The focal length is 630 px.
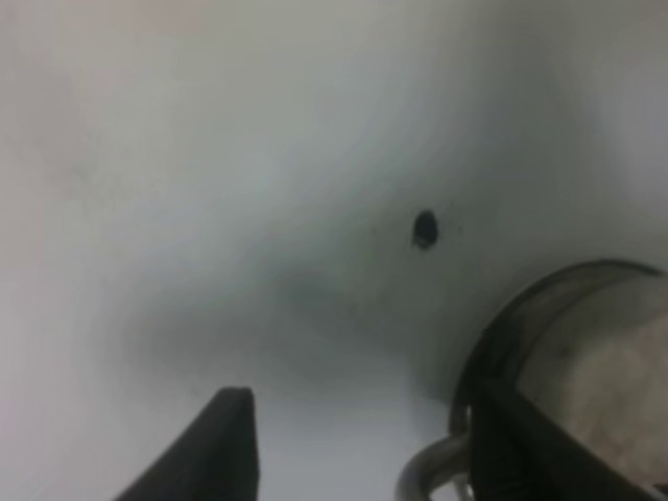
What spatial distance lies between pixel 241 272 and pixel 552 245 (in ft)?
0.299

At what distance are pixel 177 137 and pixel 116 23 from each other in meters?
0.029

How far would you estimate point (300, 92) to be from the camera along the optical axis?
0.164 meters

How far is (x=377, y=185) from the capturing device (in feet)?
0.561

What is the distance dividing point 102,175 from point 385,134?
7.2 cm

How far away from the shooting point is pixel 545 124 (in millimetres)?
185

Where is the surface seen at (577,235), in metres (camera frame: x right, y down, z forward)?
(0.072, -0.005, 0.190)

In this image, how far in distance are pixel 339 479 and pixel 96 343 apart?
75 mm

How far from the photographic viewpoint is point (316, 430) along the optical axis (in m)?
0.174

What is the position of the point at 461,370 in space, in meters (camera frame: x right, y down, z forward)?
(0.036, 0.034, 0.183)

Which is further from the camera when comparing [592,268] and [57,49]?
[592,268]

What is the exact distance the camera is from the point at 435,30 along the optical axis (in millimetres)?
173

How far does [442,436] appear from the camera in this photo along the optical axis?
0.184 metres

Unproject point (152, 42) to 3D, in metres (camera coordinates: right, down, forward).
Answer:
(-0.044, -0.050, 0.153)

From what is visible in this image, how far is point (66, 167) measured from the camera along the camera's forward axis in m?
0.151

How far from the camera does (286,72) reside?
16.2 centimetres

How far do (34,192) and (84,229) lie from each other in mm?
13

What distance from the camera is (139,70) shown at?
153 millimetres

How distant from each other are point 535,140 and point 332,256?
0.226ft
